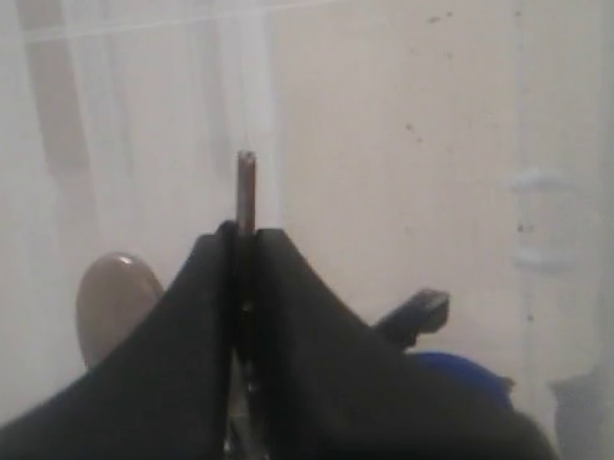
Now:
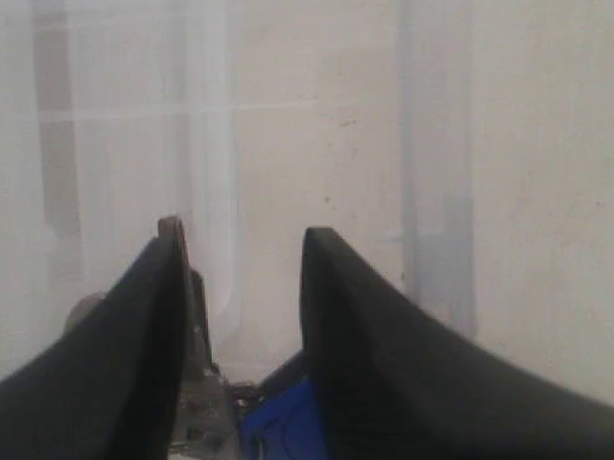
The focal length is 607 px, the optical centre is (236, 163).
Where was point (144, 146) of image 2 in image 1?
[160, 65]
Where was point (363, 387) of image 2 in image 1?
on the gripper
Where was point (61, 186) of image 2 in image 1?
[65, 119]
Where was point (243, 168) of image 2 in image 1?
[285, 85]
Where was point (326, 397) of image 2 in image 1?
on the gripper
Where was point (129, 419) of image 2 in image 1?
on the gripper
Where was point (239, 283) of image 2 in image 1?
[287, 226]
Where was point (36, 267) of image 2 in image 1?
[46, 215]
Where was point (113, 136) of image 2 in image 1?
[122, 55]
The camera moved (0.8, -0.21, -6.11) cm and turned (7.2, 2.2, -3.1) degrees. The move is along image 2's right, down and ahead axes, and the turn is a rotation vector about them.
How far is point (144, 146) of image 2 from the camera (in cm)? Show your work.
Match in image 1: (160, 65)
Lens distortion: small
Without the rotation = (160, 65) rotated by (-7.2, -2.2, 3.1) degrees = (141, 137)
Shift in y = 137 - 146 = -9 px, too small to triangulate
Depth by eye ≈ 32.8 cm
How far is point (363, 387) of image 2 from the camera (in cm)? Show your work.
Match in image 1: it moves with the camera, so can't triangulate
Depth by eye ≈ 7.8 cm
